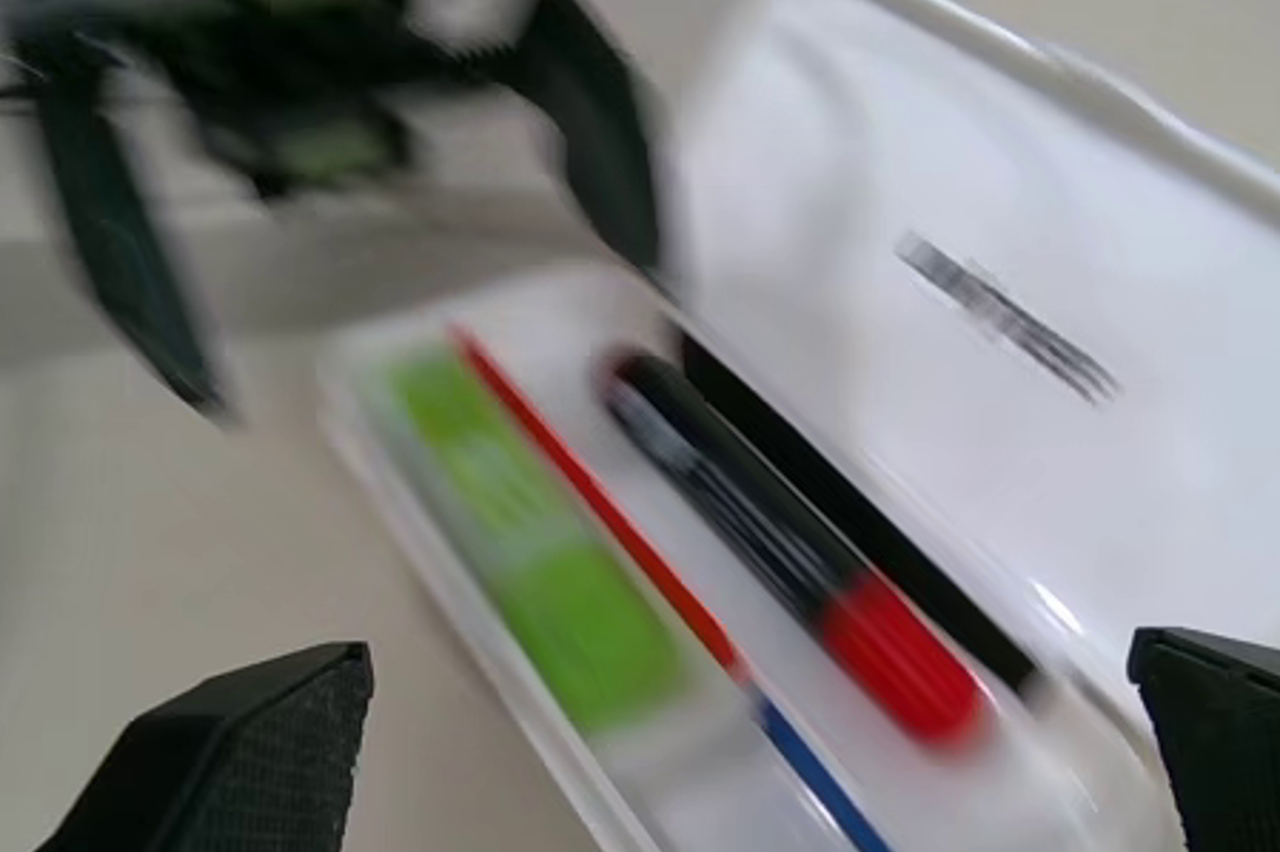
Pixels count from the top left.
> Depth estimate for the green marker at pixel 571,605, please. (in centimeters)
The green marker at pixel 571,605 sits 22.9cm from the camera.
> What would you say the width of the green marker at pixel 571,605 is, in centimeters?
The estimated width of the green marker at pixel 571,605 is 2.7cm.
